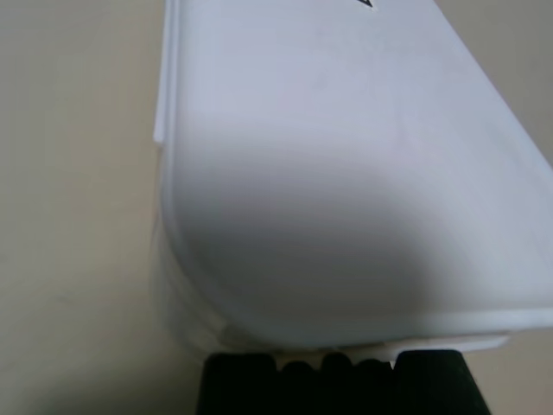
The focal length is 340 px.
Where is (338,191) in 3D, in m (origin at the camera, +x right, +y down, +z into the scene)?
(0.022, -0.005, 0.113)

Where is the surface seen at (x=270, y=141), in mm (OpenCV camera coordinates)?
(-1, -21, 110)

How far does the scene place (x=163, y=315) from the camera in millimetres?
96

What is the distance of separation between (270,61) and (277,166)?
42mm

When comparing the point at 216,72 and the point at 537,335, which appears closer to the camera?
the point at 216,72

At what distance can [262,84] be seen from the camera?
117mm

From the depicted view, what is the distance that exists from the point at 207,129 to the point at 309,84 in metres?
0.044

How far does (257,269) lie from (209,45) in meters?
0.078

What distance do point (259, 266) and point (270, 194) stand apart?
0.86 inches

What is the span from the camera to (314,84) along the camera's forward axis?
4.93 inches

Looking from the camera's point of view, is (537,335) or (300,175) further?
(537,335)

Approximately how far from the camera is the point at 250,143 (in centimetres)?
10.7

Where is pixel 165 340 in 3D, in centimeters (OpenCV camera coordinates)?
(-3.0, 3.7, 9.5)

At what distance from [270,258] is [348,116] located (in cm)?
6.3

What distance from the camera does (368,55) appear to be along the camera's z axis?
143 millimetres

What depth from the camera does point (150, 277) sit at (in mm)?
98

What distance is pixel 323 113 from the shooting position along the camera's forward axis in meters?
0.122

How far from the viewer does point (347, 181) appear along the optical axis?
0.381 ft

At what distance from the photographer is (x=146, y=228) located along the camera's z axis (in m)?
0.102

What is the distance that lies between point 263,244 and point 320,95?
0.062 metres
